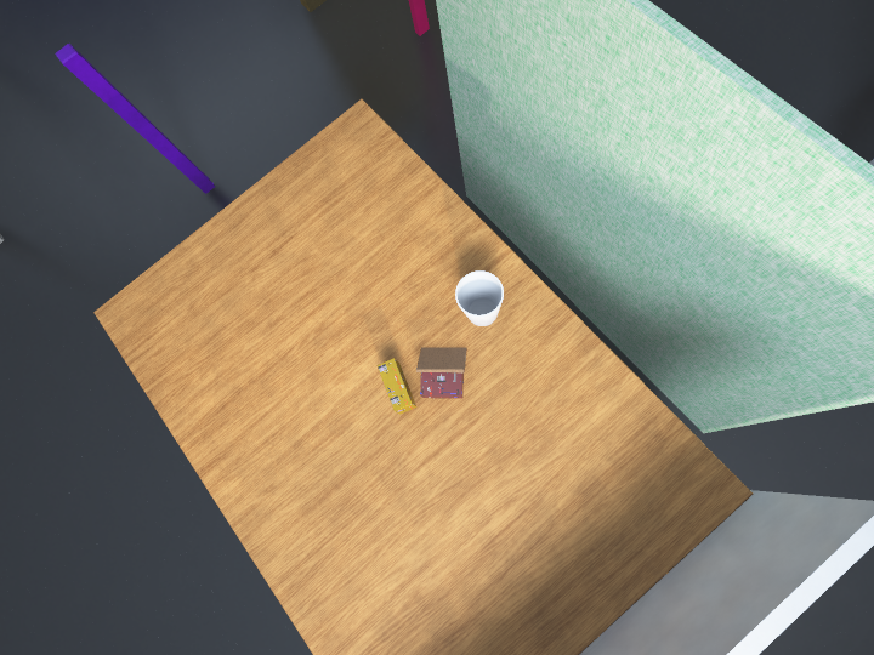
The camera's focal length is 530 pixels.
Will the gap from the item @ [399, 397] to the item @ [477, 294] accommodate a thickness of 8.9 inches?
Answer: no
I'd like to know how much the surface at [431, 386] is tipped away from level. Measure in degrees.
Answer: ~0°
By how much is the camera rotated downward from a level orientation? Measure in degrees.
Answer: ~73°
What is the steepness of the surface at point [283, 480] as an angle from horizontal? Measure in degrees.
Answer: ~0°
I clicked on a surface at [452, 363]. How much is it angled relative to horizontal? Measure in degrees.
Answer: ~42°
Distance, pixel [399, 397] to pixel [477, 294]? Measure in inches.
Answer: ~9.8 inches
